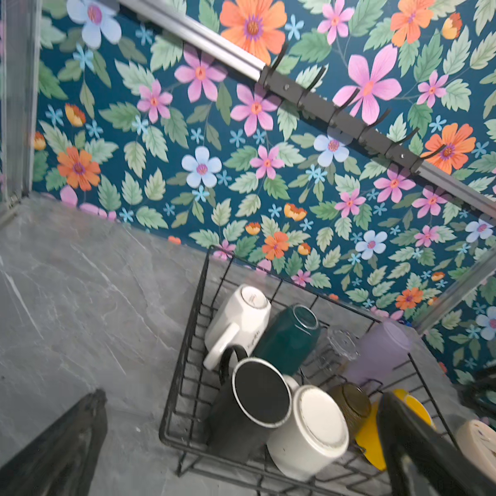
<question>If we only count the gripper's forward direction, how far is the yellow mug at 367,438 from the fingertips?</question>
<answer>The yellow mug at 367,438: 19.5 centimeters.</answer>
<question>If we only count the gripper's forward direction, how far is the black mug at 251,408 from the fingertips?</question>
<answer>The black mug at 251,408: 13.8 centimeters.</answer>
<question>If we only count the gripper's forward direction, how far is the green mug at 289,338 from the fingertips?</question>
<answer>The green mug at 289,338: 26.7 centimeters.</answer>
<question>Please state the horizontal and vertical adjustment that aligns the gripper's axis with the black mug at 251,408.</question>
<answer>You'd move 1.3 centimeters to the right and 19.4 centimeters down.</answer>
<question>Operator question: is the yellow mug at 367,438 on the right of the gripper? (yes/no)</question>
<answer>Yes.</answer>
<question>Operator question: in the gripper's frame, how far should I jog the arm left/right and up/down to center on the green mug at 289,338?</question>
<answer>In gripper coordinates, pointing the fingers straight at the green mug at 289,338 calls for a shift of 7.8 centimeters to the right and 22.0 centimeters down.</answer>
